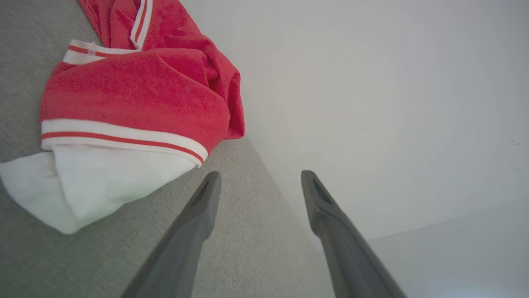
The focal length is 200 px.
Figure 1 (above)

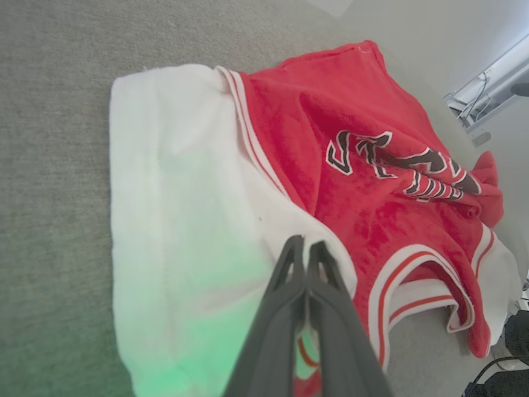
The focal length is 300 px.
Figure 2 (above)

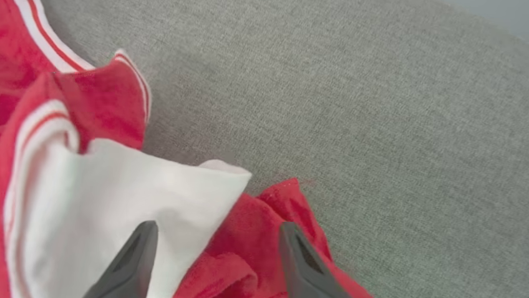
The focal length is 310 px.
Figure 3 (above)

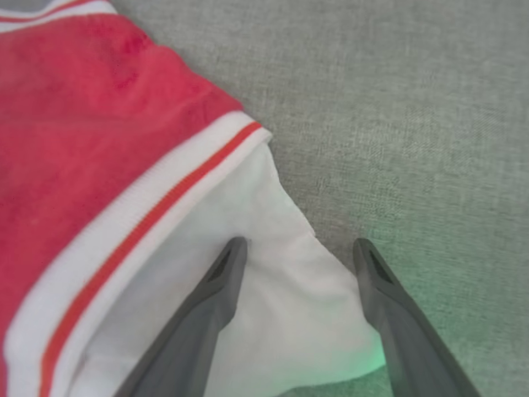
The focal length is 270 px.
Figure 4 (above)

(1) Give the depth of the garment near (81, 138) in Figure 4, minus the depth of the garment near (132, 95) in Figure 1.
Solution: -3.4 centimeters
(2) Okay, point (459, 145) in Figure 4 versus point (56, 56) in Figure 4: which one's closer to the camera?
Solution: Point (459, 145) in Figure 4
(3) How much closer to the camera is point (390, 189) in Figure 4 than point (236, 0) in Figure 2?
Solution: 15.5 centimeters
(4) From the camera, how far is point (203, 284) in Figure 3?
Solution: About 12.2 centimeters
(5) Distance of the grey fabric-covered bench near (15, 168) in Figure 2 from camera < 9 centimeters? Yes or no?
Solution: No
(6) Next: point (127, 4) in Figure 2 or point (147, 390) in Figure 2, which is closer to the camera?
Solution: Point (147, 390) in Figure 2
